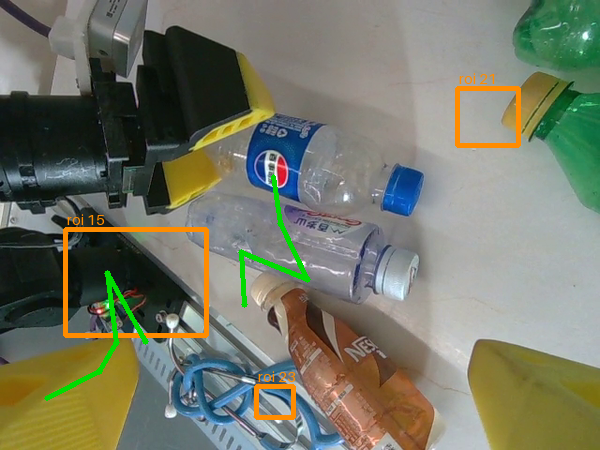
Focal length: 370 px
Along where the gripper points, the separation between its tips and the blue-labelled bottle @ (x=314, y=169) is 6.2in.
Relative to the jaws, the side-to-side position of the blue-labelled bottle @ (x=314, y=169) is 0.3in to the right.
